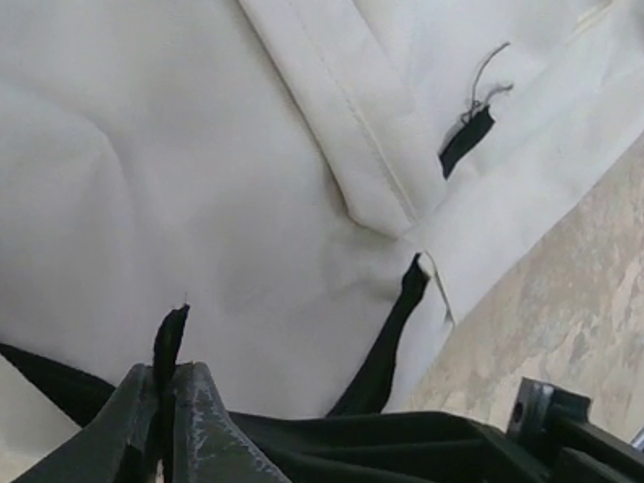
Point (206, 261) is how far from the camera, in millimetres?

257

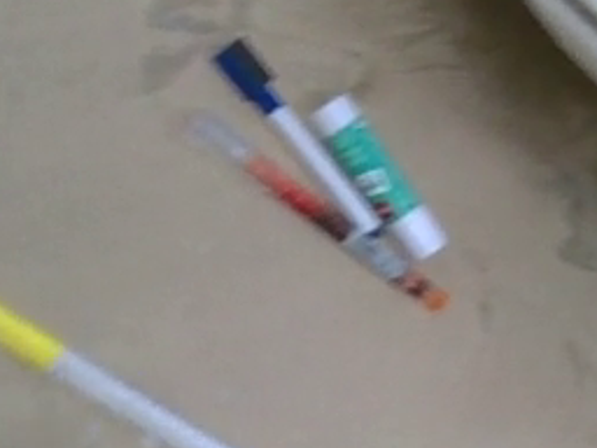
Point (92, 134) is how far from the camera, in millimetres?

398

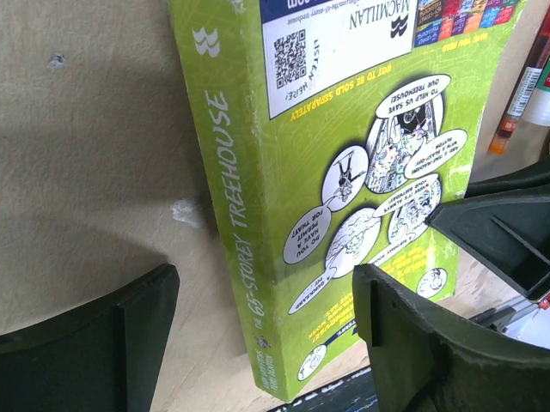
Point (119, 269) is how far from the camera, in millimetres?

140

